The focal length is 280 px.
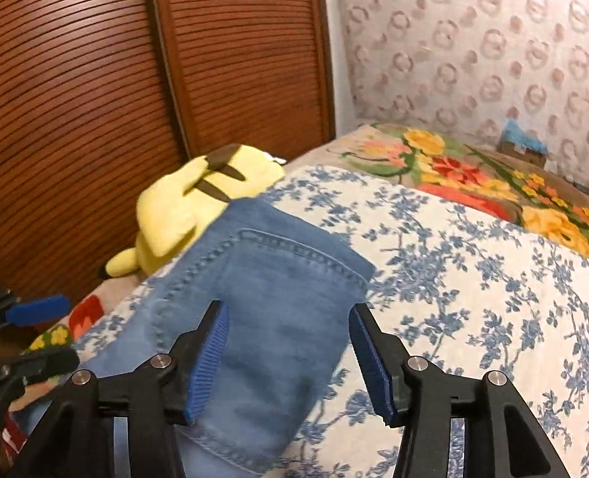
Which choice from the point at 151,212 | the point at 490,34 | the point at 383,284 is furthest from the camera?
the point at 490,34

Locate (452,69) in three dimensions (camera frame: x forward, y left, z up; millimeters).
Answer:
(1423, -1072, 1128)

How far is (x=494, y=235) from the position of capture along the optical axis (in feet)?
0.932

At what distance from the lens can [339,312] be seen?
18.7 centimetres

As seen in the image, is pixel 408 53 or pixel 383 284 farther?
pixel 408 53

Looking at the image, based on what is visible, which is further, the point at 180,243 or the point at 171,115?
the point at 171,115

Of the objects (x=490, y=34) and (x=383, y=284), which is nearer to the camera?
(x=383, y=284)

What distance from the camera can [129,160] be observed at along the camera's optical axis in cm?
66.2

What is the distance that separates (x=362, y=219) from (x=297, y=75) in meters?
0.909

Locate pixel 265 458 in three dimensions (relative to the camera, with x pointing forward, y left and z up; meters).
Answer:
(0.133, 0.017, -0.134)

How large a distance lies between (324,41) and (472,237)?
1127 millimetres

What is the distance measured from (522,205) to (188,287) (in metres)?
1.067

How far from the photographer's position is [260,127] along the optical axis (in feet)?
3.133

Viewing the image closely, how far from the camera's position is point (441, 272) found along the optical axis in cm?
26.0

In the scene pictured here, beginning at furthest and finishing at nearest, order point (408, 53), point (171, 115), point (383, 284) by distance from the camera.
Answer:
point (408, 53)
point (171, 115)
point (383, 284)

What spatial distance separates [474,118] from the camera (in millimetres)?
1534

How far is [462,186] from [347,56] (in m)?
1.566

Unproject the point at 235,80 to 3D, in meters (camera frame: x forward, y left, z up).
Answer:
(0.789, 0.186, 0.505)

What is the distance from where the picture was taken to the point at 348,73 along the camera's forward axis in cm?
194.9

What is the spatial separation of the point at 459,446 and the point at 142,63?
0.922m

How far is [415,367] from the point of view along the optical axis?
0.074 meters

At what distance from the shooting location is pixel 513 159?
1002 millimetres

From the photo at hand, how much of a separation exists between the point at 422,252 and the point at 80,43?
2.711ft
